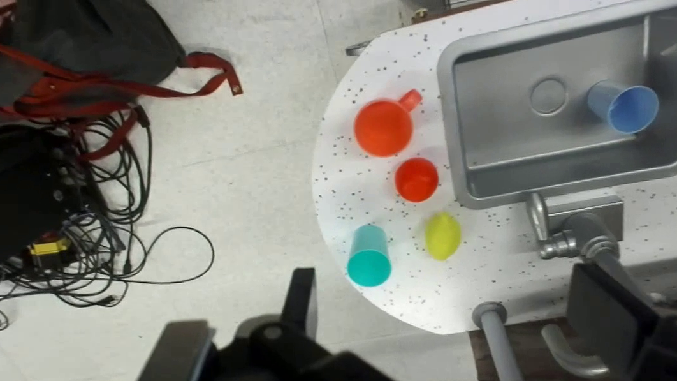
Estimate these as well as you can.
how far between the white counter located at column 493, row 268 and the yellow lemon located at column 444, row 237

0.088 m

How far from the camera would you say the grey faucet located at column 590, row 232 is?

0.473 m

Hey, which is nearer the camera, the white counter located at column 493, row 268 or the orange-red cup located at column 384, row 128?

The orange-red cup

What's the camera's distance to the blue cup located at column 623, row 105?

0.470 m

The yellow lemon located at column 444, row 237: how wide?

0.040 m

